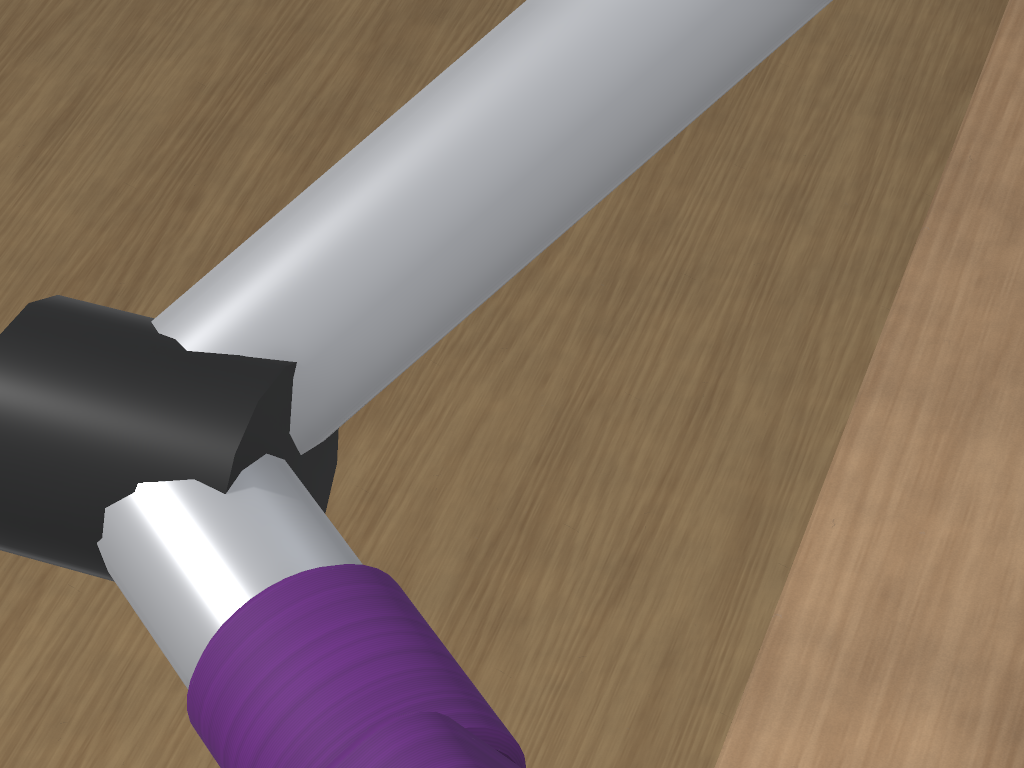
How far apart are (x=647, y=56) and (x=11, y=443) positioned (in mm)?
176

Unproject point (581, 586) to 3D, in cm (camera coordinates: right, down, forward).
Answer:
(5.1, 15.0, 249.4)

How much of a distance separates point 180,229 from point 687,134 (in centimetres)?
45.4

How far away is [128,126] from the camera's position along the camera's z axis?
2.999 m

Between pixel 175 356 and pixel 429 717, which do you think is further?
pixel 175 356

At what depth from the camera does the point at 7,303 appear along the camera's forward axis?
9.168 feet

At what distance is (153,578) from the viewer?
2.530 ft

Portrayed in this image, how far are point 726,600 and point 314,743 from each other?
5.791 feet

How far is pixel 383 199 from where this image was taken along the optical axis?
799mm

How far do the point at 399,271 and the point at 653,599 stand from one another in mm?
1698

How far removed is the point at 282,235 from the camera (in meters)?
0.804

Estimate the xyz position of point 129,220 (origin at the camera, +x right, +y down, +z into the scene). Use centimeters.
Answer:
(-32.7, -14.0, 288.4)

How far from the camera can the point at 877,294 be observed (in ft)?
9.085

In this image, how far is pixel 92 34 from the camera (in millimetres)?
3123

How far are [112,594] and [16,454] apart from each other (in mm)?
1726

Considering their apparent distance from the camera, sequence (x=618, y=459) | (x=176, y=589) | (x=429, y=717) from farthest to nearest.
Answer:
(x=618, y=459)
(x=176, y=589)
(x=429, y=717)

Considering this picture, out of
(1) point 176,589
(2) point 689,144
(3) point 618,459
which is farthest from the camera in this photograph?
(2) point 689,144

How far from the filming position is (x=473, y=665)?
7.971 ft

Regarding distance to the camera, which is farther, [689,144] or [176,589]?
[689,144]

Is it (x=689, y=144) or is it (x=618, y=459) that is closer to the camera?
(x=618, y=459)

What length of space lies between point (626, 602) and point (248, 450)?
1711 millimetres

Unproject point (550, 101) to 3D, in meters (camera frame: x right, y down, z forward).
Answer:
(0.009, -0.067, 0.801)

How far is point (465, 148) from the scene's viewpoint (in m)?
0.800
